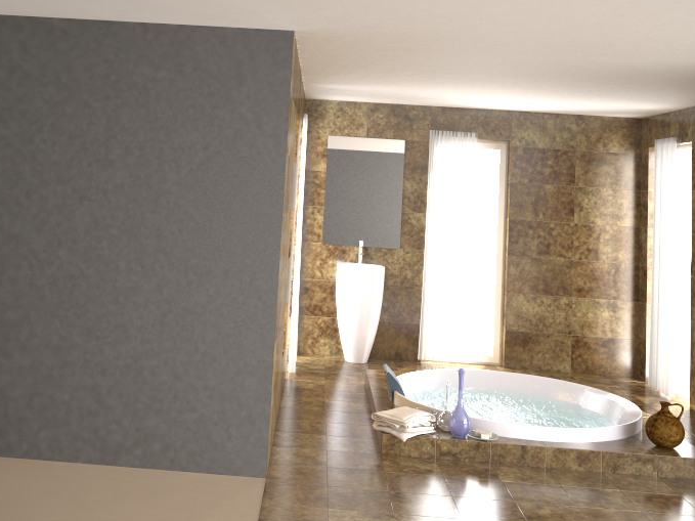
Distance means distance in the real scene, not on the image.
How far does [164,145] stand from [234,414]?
1.54m

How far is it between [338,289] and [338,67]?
9.17 ft

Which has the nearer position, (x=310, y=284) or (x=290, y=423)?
(x=290, y=423)

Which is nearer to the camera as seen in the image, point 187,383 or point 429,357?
point 187,383

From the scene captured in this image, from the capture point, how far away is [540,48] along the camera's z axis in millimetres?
5184

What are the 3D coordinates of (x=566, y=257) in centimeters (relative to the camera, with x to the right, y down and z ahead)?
(213, -6, 899)

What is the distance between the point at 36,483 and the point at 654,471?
3.62 metres

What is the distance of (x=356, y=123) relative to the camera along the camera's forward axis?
882 centimetres

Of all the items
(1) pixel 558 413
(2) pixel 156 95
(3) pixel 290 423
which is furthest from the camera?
(1) pixel 558 413

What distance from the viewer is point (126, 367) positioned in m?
5.10

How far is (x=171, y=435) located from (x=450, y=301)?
4342 mm

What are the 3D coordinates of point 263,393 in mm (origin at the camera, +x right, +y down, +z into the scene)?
(-472, 721, 5135)

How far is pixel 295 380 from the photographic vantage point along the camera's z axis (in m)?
7.73

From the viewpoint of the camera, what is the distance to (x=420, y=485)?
5.29m

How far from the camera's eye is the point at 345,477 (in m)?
5.31

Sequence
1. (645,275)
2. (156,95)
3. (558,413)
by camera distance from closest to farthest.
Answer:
1. (156,95)
2. (558,413)
3. (645,275)

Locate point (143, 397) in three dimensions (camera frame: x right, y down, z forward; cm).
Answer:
(-114, 75, 512)

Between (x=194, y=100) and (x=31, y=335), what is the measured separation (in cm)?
162

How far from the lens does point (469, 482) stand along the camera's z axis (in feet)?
17.8

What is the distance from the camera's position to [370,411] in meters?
6.86

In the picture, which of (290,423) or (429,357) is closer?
(290,423)

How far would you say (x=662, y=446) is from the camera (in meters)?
6.01

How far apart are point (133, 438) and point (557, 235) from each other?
517 centimetres
